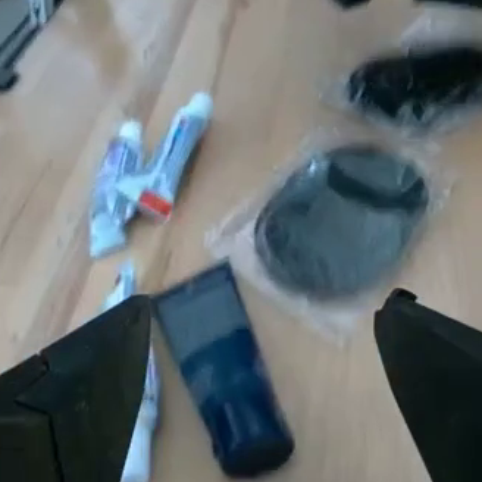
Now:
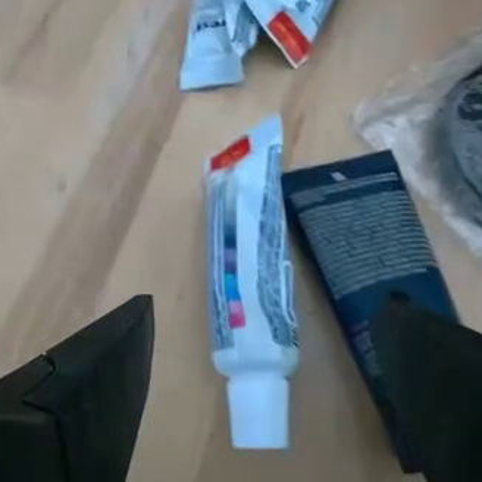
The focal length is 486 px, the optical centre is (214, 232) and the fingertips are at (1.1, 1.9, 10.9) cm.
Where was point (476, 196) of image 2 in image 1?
[286, 275]
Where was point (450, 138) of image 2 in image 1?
[266, 240]
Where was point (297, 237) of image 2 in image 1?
[162, 331]
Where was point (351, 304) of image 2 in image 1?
[189, 365]
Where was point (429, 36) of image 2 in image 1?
[253, 174]
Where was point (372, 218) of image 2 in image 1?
[209, 307]
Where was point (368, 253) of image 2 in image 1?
[205, 330]
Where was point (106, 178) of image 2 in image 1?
[43, 325]
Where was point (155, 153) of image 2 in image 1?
[75, 300]
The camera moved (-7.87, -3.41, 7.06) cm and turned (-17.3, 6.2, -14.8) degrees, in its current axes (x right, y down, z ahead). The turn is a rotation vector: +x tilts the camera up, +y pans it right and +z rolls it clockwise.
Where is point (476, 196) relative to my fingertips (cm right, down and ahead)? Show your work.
Same point in image 1: (286, 275)
Lens distortion: small
With the camera's turn undone = (286, 275) rotated by (17.3, -6.2, 14.8) degrees = (239, 139)
Parallax in x = 239 - 476 = -237 px
Pixels from centre = 239 - 214 = 25 px
Depth = (focal length * move right - pixels from centre * move ahead) / parallax = (486 * (-7.87) - 25 * 7.06) / (-237) = (-3824.82 - 176.5) / (-237) = -4001.32 / (-237) = 16.9 cm
Right of the camera = (x - centre x) * depth / focal length = (476 - 214) * 16.9 / 486 = 9.1 cm
Down from the camera = (y - centre y) * depth / focal length = (196 - 232) * 16.9 / 486 = -1.3 cm
From the fingertips = (right, down, depth) - fingertips = (9.1, -1.3, 16.9) - (1.1, 1.9, 10.9) = (8.0, -3.2, 6.0) cm
If I closed now, would that point be between the fingertips? no
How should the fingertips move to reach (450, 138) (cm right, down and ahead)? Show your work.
Same point in image 1: (266, 240)
Lens distortion: small
With the camera's turn undone = (266, 240) rotated by (17.3, -6.2, 14.8) degrees = (230, 98)
Parallax in x = 230 - 450 = -220 px
Pixels from centre = 230 - 214 = 16 px
Depth = (focal length * move right - pixels from centre * move ahead) / parallax = (486 * (-7.87) - 16 * 7.06) / (-220) = (-3824.82 - 112.96) / (-220) = -3937.78 / (-220) = 17.9 cm
Right of the camera = (x - centre x) * depth / focal length = (450 - 214) * 17.9 / 486 = 8.7 cm
Down from the camera = (y - centre y) * depth / focal length = (138 - 232) * 17.9 / 486 = -3.5 cm
From the fingertips = (right, down, depth) - fingertips = (8.7, -3.5, 17.9) - (1.1, 1.9, 10.9) = (7.6, -5.4, 7.0) cm
If I closed now, would that point be between the fingertips? no
